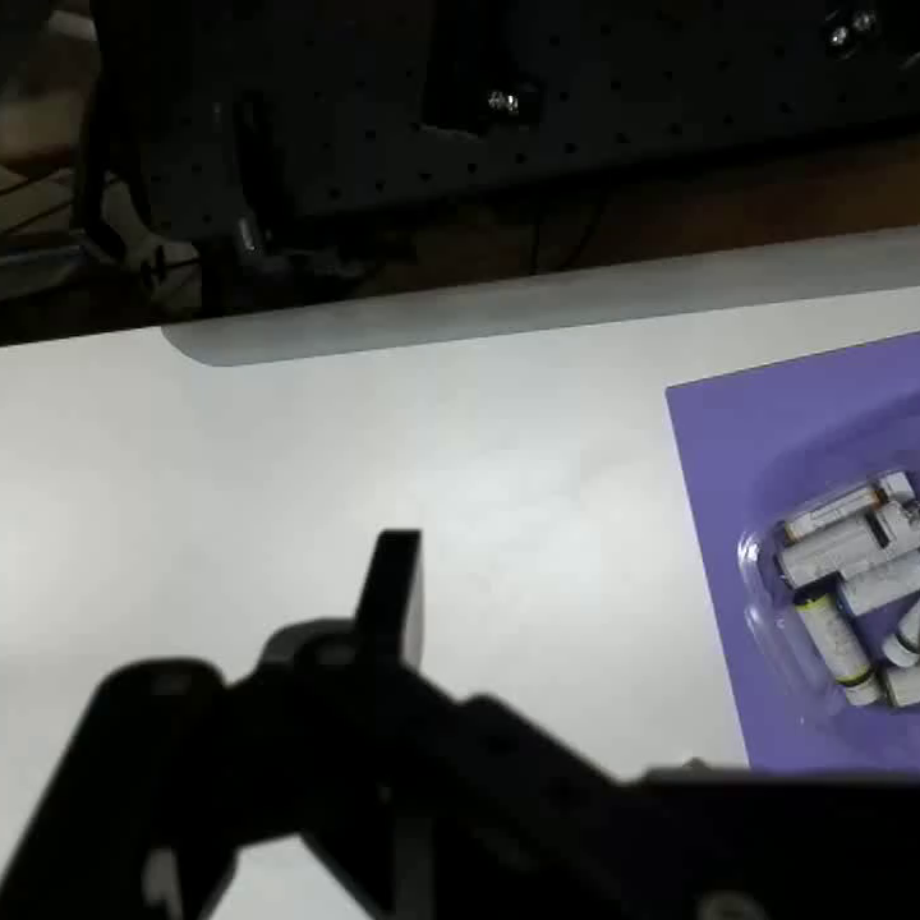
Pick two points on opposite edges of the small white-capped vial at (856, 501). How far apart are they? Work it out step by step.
Actual size ~ 7.6 cm
Edges: (784, 528), (909, 483)
Apparent size = sqrt((909 - 784)**2 + (528 - 483)**2) = 133 px
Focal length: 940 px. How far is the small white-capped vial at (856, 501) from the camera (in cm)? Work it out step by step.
Distance from the camera = focal length * actual size / apparent size = 940 * 7.6 / 133 = 53.7 cm
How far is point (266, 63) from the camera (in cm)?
57.2
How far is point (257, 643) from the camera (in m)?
0.717
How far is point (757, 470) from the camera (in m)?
0.597
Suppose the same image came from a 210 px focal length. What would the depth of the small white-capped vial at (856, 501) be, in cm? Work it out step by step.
Distance from the camera = focal length * actual size / apparent size = 210 * 7.6 / 133 = 12.0 cm
